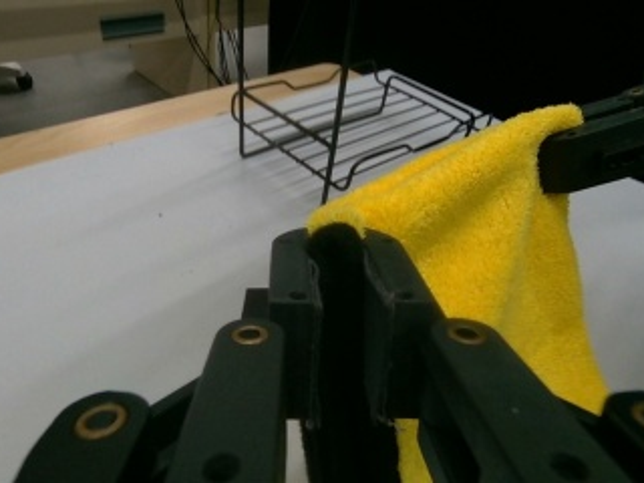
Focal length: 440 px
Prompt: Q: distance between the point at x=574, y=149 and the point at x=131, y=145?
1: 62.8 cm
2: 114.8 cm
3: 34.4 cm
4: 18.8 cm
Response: 3

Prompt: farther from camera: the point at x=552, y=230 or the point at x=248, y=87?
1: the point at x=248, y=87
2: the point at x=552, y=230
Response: 1

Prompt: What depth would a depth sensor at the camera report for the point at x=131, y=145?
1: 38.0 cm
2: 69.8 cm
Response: 1

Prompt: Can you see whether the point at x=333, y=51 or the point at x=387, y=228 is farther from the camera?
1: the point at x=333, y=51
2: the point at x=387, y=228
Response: 1

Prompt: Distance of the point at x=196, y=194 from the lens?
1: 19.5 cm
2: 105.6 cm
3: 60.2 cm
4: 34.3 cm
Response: 4

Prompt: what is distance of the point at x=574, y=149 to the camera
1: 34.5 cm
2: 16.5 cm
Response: 2

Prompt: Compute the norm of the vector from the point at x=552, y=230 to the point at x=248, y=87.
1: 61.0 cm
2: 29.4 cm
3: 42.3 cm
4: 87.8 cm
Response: 3

